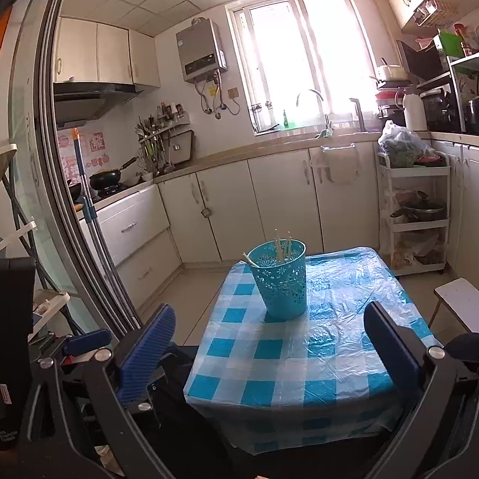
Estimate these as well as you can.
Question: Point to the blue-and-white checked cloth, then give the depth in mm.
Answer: (300,351), 432 mm

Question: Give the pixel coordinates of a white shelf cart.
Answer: (416,226)

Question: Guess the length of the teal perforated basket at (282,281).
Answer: about 196 mm

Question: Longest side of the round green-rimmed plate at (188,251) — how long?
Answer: round green-rimmed plate not found

